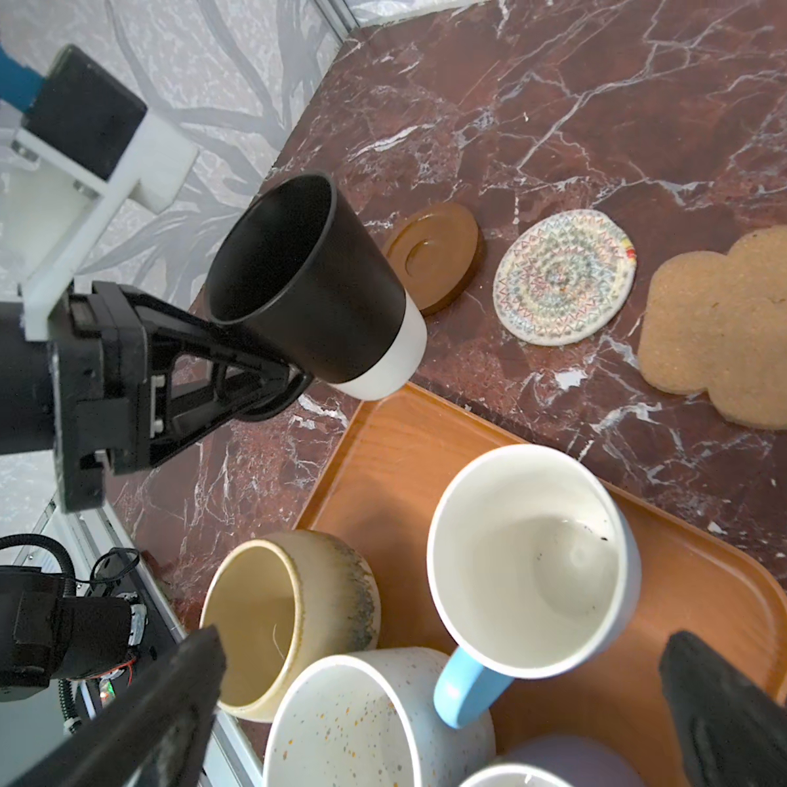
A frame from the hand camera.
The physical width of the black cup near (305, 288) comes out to 72 mm.
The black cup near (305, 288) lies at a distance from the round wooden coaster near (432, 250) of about 231 mm.
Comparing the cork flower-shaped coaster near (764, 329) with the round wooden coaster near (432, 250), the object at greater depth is the round wooden coaster.
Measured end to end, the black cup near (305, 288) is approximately 120 mm.
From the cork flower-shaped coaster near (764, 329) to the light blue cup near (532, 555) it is 180 mm.
